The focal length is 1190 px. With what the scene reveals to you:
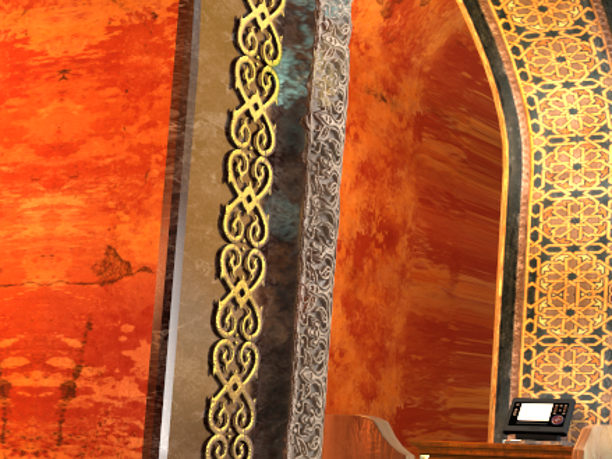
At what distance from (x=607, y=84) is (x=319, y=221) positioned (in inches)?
152

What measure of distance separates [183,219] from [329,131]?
80 centimetres

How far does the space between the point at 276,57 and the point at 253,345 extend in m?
1.09

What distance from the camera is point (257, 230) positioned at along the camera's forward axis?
461 cm

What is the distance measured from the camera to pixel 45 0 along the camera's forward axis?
15.8 ft

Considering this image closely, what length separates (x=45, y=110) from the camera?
4755 mm

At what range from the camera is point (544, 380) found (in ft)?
26.6

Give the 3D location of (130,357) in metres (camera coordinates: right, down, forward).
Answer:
(-0.57, 0.44, 4.32)

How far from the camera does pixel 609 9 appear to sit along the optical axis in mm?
7596

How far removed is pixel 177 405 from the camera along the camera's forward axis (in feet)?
14.0

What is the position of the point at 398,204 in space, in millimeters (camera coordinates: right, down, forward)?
(836, -237, 11224)

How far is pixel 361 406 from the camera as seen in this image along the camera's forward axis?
419 inches

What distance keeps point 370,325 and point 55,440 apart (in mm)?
6492

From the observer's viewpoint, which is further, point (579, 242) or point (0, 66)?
point (579, 242)

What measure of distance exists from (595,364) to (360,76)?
3.98 metres

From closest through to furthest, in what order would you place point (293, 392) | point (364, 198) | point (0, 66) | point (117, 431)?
1. point (117, 431)
2. point (293, 392)
3. point (0, 66)
4. point (364, 198)

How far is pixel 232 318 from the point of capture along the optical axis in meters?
4.50

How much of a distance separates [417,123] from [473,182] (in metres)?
1.17

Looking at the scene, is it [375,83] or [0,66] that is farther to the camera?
[375,83]

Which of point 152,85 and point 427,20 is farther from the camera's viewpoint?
point 427,20

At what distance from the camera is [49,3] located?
482 centimetres

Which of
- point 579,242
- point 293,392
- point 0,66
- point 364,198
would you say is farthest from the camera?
point 364,198

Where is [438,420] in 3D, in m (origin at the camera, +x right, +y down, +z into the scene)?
(1.29, 1.86, 11.66)
